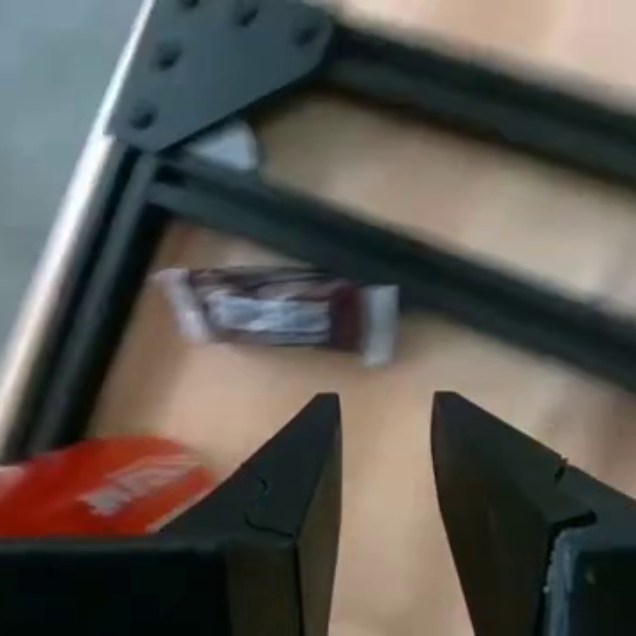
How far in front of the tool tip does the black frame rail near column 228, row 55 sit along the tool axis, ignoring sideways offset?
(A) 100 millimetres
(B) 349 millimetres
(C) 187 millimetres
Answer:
(A)
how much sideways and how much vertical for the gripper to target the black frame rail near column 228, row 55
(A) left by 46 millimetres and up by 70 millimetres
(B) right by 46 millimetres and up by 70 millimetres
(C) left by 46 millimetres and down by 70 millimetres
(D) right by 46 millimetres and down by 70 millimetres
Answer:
(A)
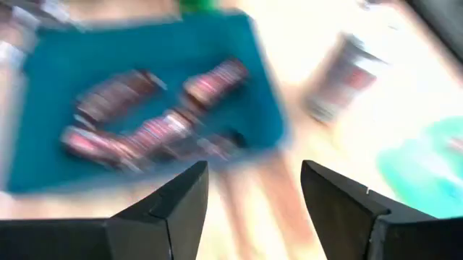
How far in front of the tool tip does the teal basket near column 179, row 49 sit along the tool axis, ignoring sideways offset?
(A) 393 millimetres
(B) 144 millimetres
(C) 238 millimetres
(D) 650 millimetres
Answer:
(C)
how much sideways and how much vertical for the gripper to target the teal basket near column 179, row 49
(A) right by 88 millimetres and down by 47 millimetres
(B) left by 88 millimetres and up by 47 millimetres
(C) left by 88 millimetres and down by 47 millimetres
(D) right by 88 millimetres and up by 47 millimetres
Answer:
(B)
